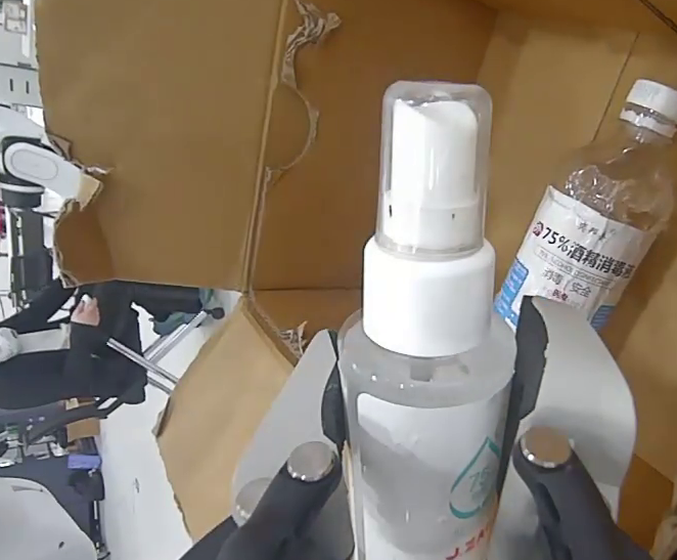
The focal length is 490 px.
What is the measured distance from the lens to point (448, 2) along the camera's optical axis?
1.100 feet

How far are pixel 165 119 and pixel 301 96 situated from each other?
0.255 ft

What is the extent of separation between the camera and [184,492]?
31.3 centimetres

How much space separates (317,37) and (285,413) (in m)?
0.27

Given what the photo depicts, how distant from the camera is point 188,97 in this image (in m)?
0.31

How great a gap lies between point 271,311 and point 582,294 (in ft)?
0.65

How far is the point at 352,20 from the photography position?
0.31m

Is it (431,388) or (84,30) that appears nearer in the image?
(431,388)

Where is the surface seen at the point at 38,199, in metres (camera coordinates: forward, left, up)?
(2.166, 1.170, 0.304)

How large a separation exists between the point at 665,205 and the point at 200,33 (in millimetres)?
263

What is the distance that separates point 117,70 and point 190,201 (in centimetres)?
7.6

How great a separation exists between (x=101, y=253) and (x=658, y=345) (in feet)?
1.08

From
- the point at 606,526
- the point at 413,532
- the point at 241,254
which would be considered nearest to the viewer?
the point at 606,526

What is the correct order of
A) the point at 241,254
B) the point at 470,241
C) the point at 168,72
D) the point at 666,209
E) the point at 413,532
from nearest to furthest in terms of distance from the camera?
the point at 470,241
the point at 413,532
the point at 666,209
the point at 168,72
the point at 241,254

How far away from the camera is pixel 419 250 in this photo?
0.274 ft

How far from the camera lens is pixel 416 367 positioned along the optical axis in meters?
0.09

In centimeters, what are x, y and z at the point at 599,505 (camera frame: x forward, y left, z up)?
(6.5, -3.8, -3.4)

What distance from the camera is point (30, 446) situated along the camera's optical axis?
493.1 cm

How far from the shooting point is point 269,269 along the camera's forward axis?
35.7 cm

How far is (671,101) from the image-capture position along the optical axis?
0.22m

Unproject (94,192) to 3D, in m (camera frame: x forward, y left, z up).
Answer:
(0.306, 0.136, 0.047)

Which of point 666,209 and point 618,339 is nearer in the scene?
point 666,209

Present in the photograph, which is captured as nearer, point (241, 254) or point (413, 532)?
point (413, 532)
